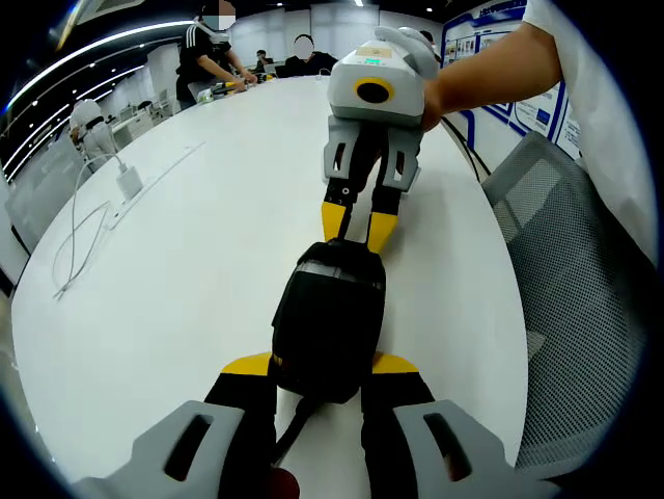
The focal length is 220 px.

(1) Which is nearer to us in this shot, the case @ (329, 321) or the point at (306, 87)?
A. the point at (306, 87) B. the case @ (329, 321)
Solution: B. the case @ (329, 321)
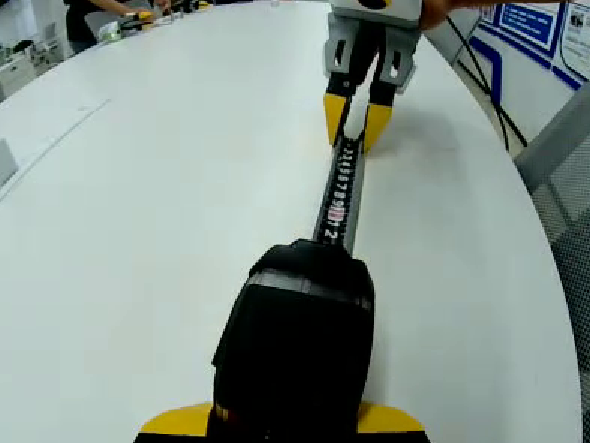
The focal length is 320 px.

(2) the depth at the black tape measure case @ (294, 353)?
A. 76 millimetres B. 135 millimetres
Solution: A. 76 millimetres
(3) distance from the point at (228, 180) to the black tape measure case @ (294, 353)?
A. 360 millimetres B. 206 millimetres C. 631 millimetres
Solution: B. 206 millimetres
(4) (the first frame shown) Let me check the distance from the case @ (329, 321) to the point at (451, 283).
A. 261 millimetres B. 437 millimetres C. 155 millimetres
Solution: C. 155 millimetres
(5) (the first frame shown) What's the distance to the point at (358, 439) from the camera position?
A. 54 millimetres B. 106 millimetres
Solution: B. 106 millimetres
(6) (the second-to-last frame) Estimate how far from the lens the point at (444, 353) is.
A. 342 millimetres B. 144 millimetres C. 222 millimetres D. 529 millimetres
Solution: B. 144 millimetres
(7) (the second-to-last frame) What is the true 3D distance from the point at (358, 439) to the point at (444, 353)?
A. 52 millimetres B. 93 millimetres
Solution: B. 93 millimetres
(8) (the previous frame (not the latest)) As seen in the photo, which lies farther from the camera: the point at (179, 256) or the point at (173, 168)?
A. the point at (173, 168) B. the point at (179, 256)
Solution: A. the point at (173, 168)
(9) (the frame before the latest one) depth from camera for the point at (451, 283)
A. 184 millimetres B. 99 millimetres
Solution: A. 184 millimetres
